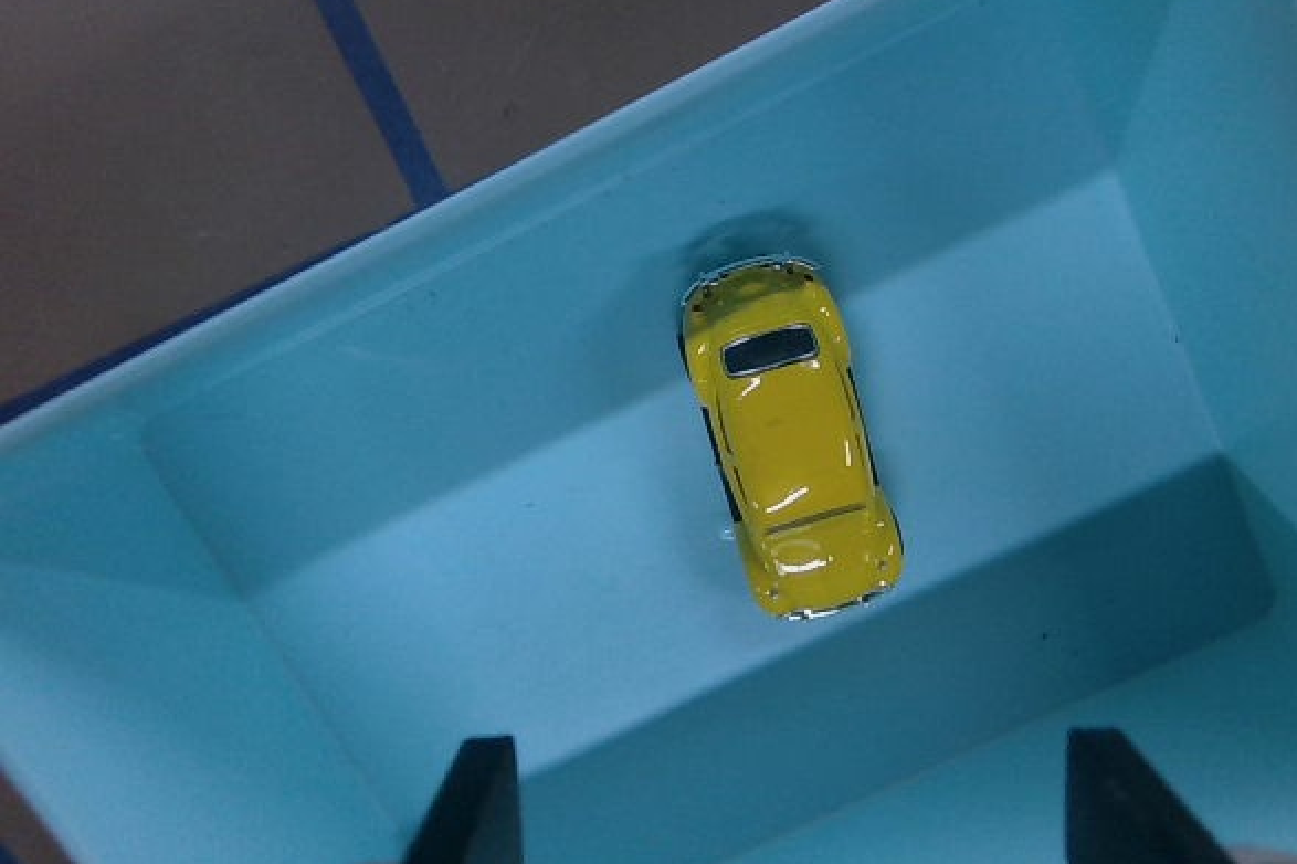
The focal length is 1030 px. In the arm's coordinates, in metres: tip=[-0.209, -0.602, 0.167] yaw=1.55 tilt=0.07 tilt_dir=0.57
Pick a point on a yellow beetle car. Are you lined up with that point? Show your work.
Yellow beetle car: at (763, 330)
Spot straight below the gripper: (735, 521)
Offset right in the picture ≈ 0.008 m
Offset up in the picture ≈ 0.054 m
Picture right, in the arm's axes = (cos(yaw), sin(yaw)) = (cos(1.55), sin(1.55)) = (0.021, 1.000)
Picture up, in the arm's axes = (-sin(yaw), cos(yaw)) = (-1.000, 0.021)
Move = offset right × picture right + offset up × picture up = 0.008 × (0.021, 1.000) + 0.054 × (-1.000, 0.021) = (-0.054, 0.009) m
Goal = tip + move = (-0.209, -0.602) + (-0.054, 0.009) = (-0.263, -0.593) m
Length of the move = √((-0.054)² + 0.009²) = 0.055 m
Lined up (within 0.02 m)? 0.055 ≥ 0.02, so no
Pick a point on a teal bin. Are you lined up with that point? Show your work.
Teal bin: at (389, 515)
Spot straight below the gripper: (735, 521)
Offset right in the picture ≈ -0.104 m
Offset up in the picture ≈ -0.004 m
Picture right, in the arm's axes = (cos(yaw), sin(yaw)) = (cos(1.55), sin(1.55)) = (0.021, 1.000)
Picture up, in the arm's axes = (-sin(yaw), cos(yaw)) = (-1.000, 0.021)
Move = offset right × picture right + offset up × picture up = -0.104 × (0.021, 1.000) + (-0.004) × (-1.000, 0.021) = (0.002, -0.104) m
Goal = tip + move = (-0.209, -0.602) + (0.002, -0.104) = (-0.207, -0.706) m
Length of the move = √(0.002² + (-0.104)²) = 0.104 m
Lined up (within 0.02 m)? 0.104 ≥ 0.02, so no
